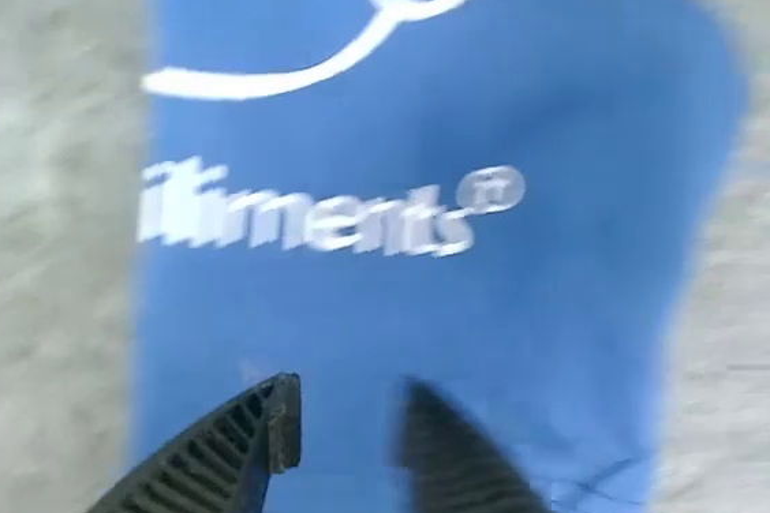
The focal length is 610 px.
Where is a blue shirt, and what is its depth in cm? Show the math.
Position in the image: (443, 307)
Edge pixels: (139, 252), (686, 268)
Span in the image = √((686 - 139)² + (268 - 252)²) = 547 px
Real span ≈ 16.0 cm
Distance from the camera = focal length · real span / span in the image = 610 · 16.0 / 547 = 17.8 cm
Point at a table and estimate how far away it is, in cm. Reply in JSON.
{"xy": [7, 238], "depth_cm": 17.2}
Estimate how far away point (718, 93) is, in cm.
17.8
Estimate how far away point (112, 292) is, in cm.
18.0
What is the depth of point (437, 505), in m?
0.094
